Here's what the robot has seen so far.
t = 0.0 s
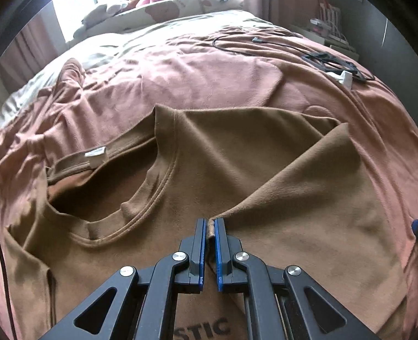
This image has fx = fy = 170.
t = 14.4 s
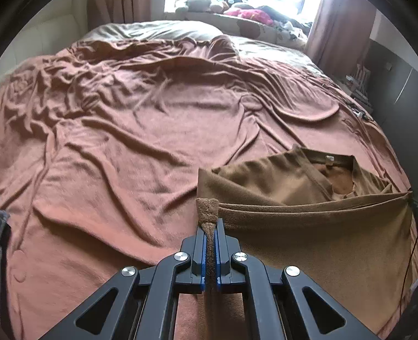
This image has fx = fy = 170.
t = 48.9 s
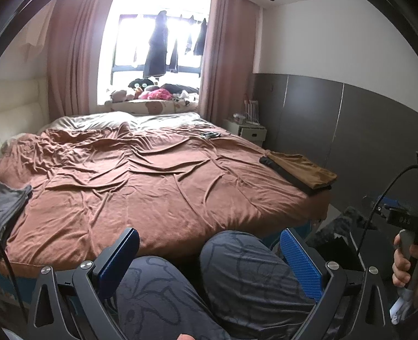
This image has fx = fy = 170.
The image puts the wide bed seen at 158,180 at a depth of 57.5cm.
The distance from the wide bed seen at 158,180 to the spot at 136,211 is 17.8cm.
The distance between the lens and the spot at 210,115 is 195.4cm.
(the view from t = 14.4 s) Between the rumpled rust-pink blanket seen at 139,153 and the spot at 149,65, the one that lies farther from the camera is the spot at 149,65.
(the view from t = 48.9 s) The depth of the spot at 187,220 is 40.5cm.
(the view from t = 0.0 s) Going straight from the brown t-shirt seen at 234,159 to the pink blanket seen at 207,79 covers 11.3cm.
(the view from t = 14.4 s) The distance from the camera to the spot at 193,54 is 49.2cm.
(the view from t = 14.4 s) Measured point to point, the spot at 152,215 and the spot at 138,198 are 2.9cm apart.
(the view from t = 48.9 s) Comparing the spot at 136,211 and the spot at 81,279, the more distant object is the spot at 136,211.
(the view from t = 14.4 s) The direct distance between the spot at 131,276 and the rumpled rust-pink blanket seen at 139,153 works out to 20.5cm.
